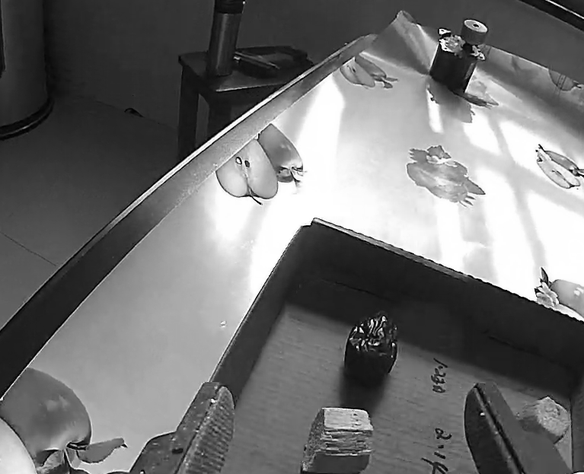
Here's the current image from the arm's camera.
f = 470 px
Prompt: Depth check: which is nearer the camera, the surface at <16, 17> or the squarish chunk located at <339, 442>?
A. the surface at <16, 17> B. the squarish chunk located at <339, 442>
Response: B

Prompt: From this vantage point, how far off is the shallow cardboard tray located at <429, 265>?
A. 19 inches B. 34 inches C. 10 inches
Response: C

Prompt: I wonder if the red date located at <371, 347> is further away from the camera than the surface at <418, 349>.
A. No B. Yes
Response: A

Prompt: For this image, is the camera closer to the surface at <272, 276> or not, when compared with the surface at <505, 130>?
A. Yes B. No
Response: A

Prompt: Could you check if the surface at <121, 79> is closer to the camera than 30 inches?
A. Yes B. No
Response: B

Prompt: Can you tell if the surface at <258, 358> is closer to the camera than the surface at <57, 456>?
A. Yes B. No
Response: B

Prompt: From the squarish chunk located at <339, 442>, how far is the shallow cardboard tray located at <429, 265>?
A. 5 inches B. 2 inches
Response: A

